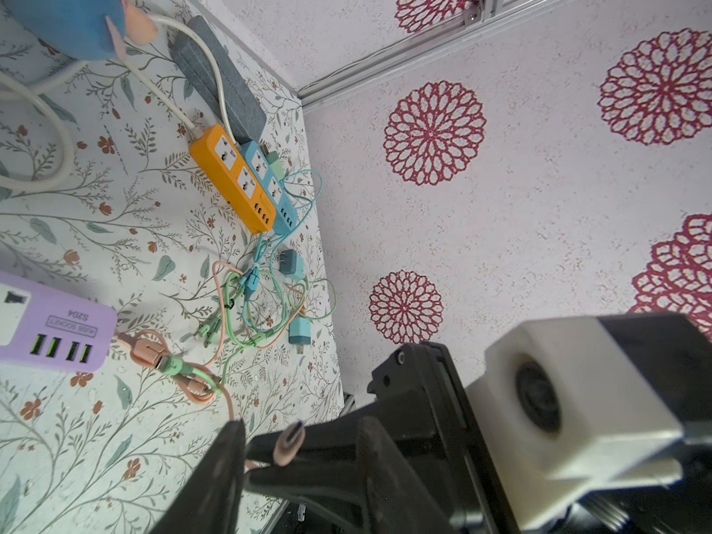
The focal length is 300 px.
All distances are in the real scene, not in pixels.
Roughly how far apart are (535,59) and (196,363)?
30.34 inches

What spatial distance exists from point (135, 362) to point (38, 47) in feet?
0.863

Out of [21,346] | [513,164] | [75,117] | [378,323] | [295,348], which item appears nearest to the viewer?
[21,346]

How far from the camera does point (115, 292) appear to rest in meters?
0.244

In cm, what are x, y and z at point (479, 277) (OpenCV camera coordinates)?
(25.4, 2.1, 68.4)

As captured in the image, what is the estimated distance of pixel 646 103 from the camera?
1.953 feet

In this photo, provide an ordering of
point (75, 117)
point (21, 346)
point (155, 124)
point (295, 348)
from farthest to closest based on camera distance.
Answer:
point (295, 348) → point (155, 124) → point (75, 117) → point (21, 346)

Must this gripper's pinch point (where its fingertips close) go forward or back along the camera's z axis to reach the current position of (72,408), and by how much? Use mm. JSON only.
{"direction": "forward", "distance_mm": 109}

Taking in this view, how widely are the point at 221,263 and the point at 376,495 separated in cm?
35.3

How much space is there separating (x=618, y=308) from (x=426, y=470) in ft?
2.173

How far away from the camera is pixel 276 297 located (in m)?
0.494

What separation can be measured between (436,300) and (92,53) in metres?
0.679

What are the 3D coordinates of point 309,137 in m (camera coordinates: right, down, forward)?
(-0.125, -0.312, 0.756)

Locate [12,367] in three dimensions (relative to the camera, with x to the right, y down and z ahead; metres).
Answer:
(-0.239, 0.066, 0.172)

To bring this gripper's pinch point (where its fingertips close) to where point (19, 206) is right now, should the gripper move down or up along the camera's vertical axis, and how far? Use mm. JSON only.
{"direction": "up", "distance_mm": 92}

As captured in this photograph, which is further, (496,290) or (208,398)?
(496,290)

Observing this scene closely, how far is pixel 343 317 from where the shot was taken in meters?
0.772

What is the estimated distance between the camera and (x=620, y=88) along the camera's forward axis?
23.70 inches

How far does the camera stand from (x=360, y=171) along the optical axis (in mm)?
749

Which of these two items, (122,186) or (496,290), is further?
(496,290)

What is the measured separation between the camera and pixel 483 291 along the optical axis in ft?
2.246

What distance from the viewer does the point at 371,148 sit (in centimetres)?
73.7

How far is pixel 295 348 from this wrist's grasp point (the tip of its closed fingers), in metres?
0.457

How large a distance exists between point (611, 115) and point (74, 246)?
0.818 metres

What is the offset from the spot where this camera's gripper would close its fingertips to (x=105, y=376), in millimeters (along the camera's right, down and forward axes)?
(-202, 40, 134)

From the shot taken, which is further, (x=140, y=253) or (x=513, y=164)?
(x=513, y=164)

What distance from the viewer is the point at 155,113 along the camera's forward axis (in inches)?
11.97
